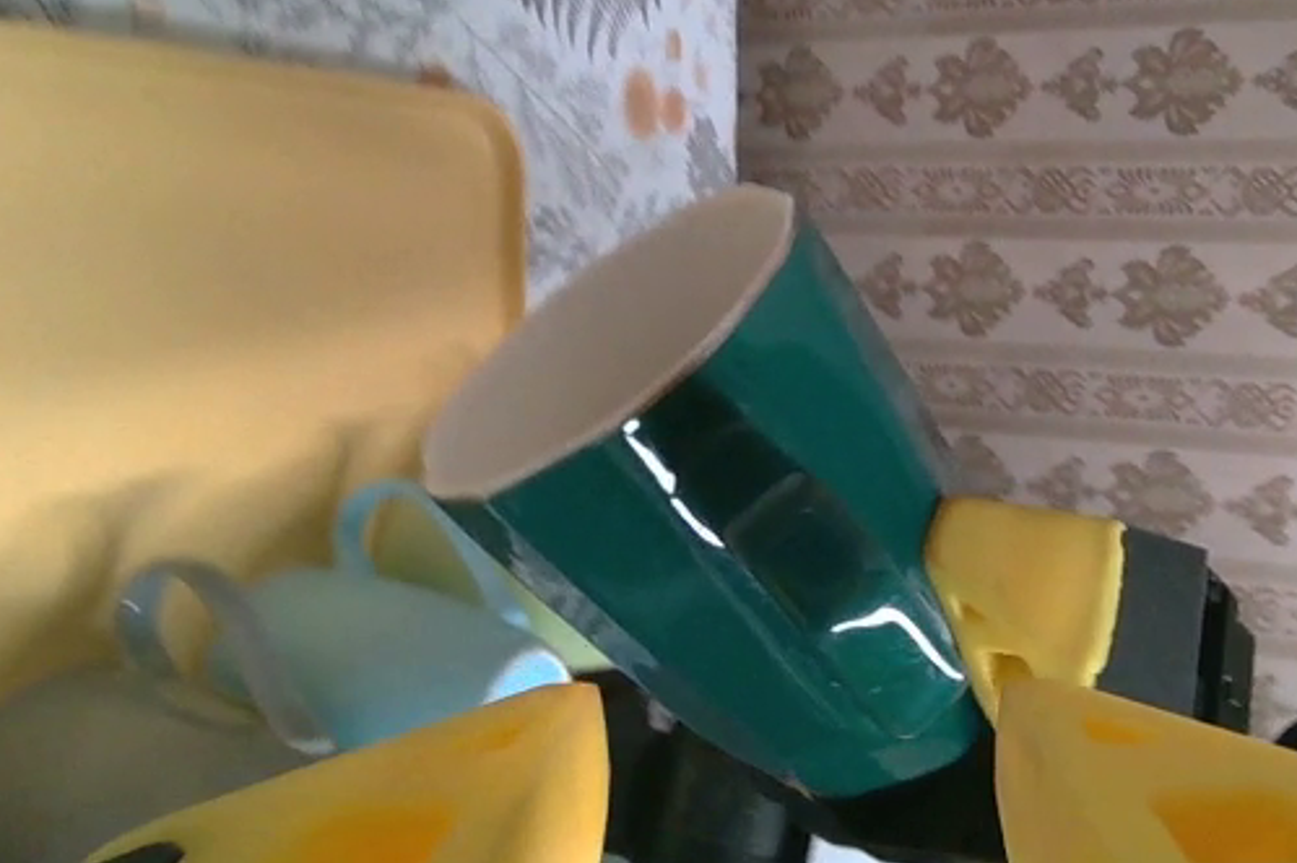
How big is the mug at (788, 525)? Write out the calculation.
Actual size ≈ 12.8 cm
Opposite edges: (557, 294), (978, 715)
Size in the image = √((978 - 557)² + (715 - 294)²) = 595 px
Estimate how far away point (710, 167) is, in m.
0.68
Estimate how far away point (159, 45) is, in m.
0.30
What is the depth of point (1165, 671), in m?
0.18
